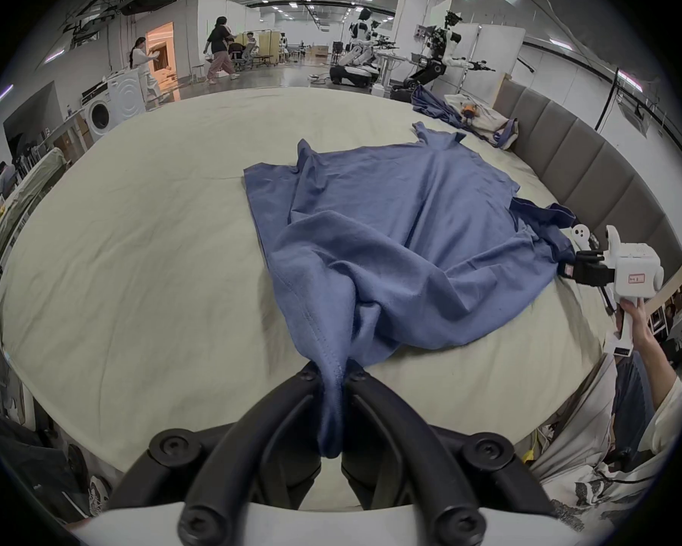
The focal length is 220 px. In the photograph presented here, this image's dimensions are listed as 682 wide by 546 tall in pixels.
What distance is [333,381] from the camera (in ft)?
0.30

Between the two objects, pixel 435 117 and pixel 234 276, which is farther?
pixel 435 117

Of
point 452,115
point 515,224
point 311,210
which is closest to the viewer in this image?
point 311,210

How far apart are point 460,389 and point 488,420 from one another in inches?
2.02

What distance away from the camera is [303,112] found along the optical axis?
46.8 cm

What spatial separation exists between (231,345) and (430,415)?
175mm

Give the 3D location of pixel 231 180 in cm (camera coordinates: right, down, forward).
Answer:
(-15.8, -13.3, 26.6)

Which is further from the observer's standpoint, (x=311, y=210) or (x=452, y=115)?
(x=452, y=115)

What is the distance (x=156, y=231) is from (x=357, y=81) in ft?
13.51

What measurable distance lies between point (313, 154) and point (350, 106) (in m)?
0.43

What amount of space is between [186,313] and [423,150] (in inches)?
20.35

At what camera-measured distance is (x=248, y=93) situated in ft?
1.95

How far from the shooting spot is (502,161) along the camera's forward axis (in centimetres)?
55.4

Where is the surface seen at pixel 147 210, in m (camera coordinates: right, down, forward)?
(-0.277, -0.089, 0.217)

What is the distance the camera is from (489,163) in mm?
492

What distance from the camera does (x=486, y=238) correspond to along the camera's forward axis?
0.28 meters

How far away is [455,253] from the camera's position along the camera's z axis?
0.814ft

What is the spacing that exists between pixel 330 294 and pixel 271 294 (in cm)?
7.6

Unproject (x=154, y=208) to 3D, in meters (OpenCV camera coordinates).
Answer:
(-0.263, -0.090, 0.221)

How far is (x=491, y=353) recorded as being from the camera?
0.18m

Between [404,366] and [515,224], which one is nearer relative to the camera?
[404,366]

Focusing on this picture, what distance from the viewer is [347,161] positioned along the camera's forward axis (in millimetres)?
327

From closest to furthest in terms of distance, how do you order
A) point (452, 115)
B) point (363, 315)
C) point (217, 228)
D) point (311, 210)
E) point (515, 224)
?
point (363, 315), point (217, 228), point (311, 210), point (515, 224), point (452, 115)
